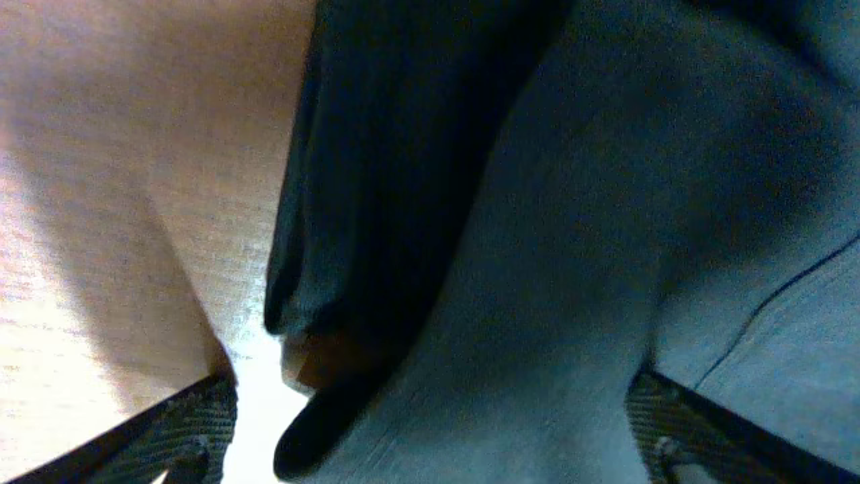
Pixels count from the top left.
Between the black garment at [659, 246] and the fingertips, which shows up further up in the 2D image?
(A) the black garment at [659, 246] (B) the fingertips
A
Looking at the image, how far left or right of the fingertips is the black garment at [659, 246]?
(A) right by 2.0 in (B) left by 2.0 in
A
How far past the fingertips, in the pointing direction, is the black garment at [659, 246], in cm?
1.7 cm
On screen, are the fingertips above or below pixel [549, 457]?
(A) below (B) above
B
